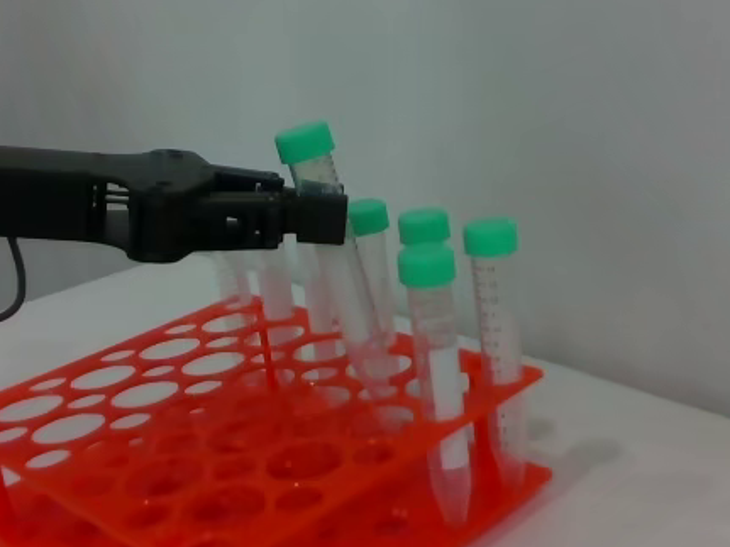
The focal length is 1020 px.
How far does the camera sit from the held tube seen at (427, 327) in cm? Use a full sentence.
The depth of the held tube seen at (427, 327) is 38.1 centimeters.
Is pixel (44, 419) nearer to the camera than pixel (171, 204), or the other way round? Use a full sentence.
Comparing pixel (171, 204) and pixel (44, 419), the smaller distance from the camera belongs to pixel (171, 204).
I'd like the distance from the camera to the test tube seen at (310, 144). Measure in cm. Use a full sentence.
The photo places the test tube seen at (310, 144) at a depth of 38.5 centimeters.
